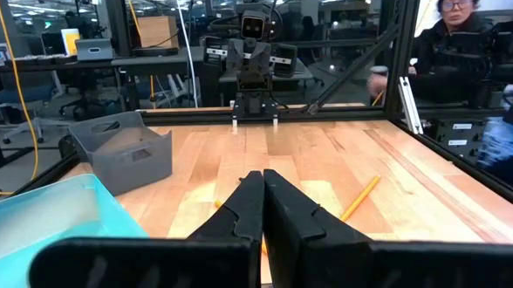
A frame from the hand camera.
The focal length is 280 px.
Depth aside, aligning with the teal bin at (3, 230) needs a move of 29.2 cm left and 17.0 cm down.
The side of the gripper that the grey bin at (126, 152) is on is the left.
The approach-axis offset between the TCP and the teal bin at (3, 230) is 18.0 cm.
The along-axis distance from the fingertips to the grey bin at (126, 152) works out to 30.1 cm.
